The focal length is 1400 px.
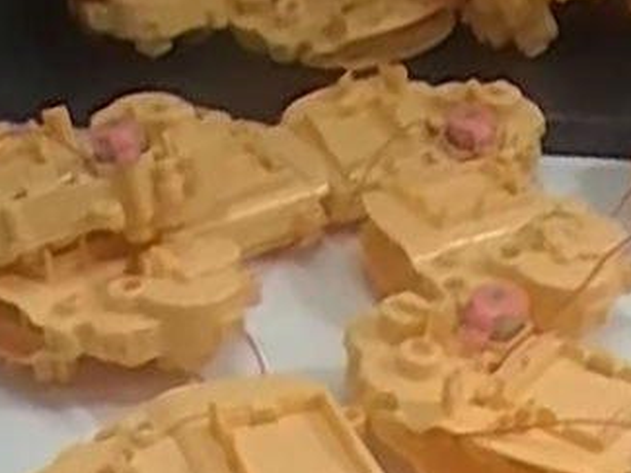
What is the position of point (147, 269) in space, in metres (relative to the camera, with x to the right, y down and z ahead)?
(-0.053, 0.010, 0.438)

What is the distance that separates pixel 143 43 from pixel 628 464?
0.313 meters

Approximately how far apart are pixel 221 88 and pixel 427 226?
165 mm

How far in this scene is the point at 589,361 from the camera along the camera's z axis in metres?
0.415

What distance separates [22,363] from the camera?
44.0 centimetres

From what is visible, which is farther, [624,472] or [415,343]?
[415,343]

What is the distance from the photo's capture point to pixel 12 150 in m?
0.458

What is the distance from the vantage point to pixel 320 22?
0.621 m

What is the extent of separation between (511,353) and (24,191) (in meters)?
0.156

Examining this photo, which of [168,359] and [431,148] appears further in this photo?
[431,148]

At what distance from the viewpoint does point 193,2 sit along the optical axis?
593 millimetres

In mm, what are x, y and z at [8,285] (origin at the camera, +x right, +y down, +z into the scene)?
(-97, 15, 444)

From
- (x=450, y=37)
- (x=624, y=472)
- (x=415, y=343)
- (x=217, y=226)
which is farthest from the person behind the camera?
(x=450, y=37)

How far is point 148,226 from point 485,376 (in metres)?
0.119

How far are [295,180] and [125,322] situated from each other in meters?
0.103

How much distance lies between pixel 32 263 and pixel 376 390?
0.121 m

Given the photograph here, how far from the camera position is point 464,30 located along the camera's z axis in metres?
0.604

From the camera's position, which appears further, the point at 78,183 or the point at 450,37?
the point at 450,37

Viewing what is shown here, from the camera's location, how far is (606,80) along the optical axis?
62.6cm

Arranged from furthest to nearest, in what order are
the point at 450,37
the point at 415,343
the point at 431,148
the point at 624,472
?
the point at 450,37 > the point at 431,148 > the point at 415,343 > the point at 624,472

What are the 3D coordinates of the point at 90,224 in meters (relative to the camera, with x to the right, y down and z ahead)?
(-0.071, -0.004, 0.443)

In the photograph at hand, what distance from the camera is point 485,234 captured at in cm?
47.6

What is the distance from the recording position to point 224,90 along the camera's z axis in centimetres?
61.4
